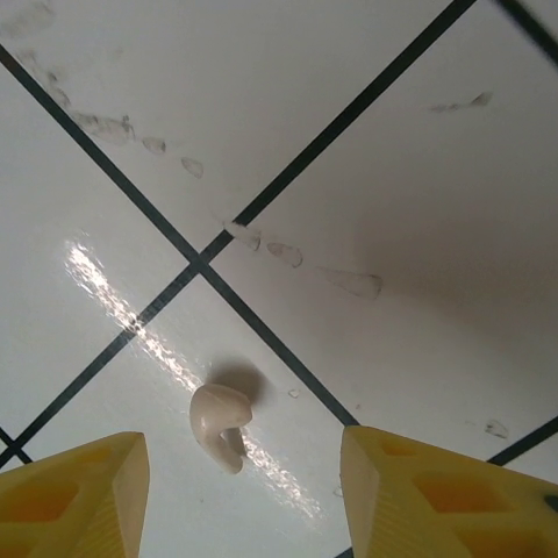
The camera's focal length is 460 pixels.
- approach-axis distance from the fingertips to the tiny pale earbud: 3.4 centimeters
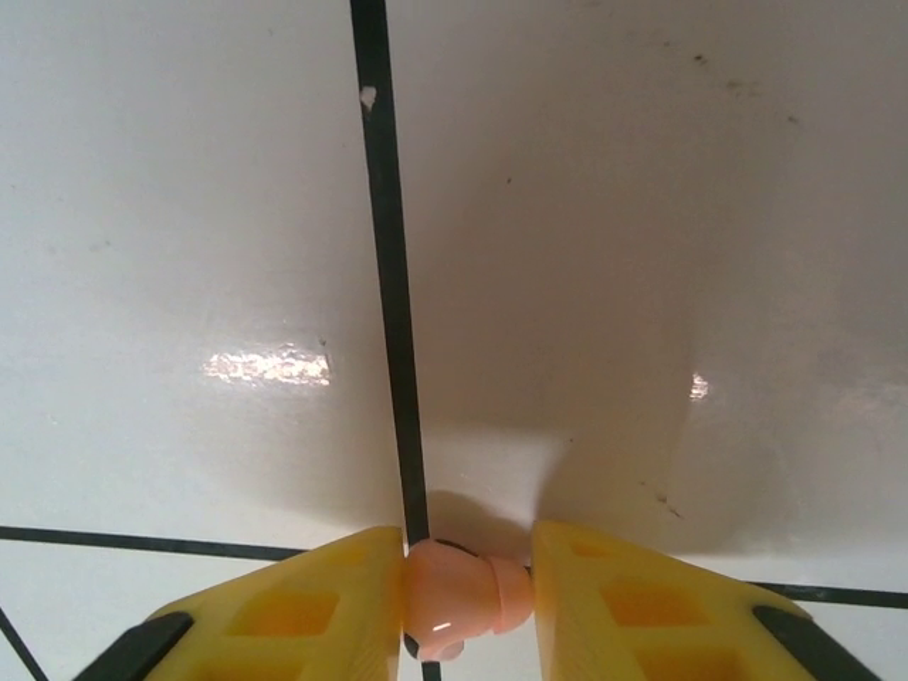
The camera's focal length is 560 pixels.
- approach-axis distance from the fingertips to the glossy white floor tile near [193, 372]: 0.7 centimeters
